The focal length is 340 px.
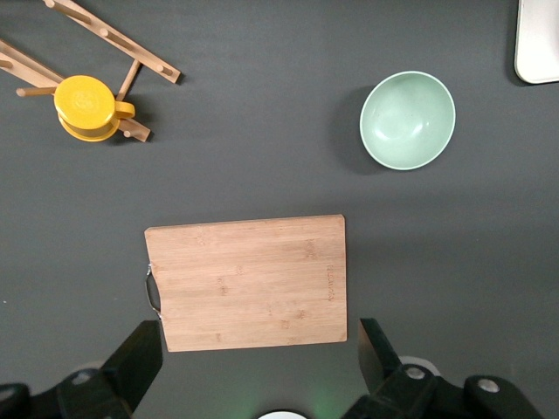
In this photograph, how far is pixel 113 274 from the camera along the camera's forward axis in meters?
0.591

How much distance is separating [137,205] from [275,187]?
231mm

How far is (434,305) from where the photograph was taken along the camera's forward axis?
0.609 metres

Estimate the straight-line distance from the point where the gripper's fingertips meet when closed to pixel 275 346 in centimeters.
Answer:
48.8

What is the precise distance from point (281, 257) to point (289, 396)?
30.1 centimetres

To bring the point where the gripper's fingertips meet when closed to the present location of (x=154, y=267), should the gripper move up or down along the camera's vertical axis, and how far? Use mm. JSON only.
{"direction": "down", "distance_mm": 31}

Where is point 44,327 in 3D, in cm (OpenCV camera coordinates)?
(-43.7, 21.1, 61.8)

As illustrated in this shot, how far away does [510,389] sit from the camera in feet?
0.313

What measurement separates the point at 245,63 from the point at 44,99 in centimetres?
31.4

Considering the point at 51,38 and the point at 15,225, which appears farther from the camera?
the point at 15,225

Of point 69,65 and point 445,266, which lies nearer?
point 69,65

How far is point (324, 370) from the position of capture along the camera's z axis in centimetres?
64.4

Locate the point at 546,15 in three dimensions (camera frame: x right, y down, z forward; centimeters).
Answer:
(37.7, -28.3, 48.3)

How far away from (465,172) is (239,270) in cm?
40.4

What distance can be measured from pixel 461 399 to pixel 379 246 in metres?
0.492

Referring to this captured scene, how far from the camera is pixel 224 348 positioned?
24.86 inches

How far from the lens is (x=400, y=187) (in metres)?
0.552

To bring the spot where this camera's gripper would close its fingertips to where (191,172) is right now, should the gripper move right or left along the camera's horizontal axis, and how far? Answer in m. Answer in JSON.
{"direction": "left", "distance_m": 0.135}

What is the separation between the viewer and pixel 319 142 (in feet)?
1.747

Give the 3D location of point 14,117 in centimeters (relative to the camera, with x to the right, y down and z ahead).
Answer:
(-41.5, -14.9, 52.0)

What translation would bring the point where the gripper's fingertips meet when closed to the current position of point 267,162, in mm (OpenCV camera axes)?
(-13, -143, 376)

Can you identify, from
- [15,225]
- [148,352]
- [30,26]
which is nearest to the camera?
[148,352]

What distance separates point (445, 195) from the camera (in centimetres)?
55.5

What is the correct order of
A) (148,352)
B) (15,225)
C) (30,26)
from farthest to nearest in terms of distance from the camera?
(15,225) > (30,26) > (148,352)

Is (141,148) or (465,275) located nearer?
(141,148)

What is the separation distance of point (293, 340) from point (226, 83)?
1.485 ft

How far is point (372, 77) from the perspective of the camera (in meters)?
0.507
